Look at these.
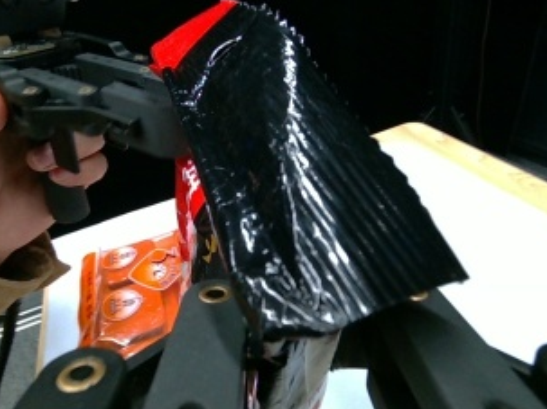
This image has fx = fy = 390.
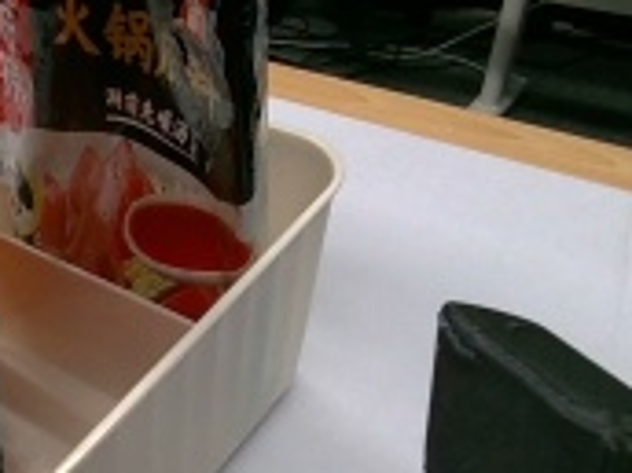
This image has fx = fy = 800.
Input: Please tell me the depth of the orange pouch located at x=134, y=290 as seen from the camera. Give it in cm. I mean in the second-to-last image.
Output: 36.0
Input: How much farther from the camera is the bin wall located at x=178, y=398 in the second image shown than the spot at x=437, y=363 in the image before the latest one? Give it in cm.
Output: 13.5
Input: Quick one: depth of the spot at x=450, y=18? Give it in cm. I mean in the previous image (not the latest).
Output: 125.9
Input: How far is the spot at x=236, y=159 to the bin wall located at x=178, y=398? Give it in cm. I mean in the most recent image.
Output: 6.1
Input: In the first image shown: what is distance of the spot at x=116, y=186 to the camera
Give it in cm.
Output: 112.2
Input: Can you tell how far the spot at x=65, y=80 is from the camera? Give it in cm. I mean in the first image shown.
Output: 16.6
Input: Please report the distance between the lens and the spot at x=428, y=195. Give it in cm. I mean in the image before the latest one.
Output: 45.9
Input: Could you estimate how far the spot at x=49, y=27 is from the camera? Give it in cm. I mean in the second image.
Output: 23.7
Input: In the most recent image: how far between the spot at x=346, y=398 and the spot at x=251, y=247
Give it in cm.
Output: 10.3
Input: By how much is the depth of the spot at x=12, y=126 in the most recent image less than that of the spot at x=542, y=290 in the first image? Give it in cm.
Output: 6.3
